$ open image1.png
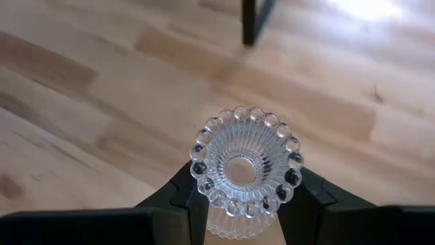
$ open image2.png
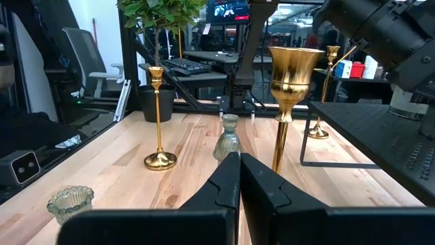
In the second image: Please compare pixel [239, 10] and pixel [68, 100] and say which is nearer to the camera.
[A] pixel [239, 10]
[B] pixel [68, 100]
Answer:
B
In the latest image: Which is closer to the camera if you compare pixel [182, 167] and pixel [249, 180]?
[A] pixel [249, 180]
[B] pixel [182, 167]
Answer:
A
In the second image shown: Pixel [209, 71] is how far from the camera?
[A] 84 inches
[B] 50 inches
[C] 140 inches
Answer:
B
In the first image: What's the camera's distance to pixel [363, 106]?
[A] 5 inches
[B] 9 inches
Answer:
B
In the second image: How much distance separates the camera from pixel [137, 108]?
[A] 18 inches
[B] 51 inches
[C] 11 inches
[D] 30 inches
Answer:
D
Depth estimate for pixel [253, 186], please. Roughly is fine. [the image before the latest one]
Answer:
3 inches
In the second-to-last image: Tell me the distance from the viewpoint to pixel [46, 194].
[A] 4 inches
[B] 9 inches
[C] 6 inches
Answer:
B
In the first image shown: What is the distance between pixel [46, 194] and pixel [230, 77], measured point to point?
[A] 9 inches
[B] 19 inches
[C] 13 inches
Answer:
A
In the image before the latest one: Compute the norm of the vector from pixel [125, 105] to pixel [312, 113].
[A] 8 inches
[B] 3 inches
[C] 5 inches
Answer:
A
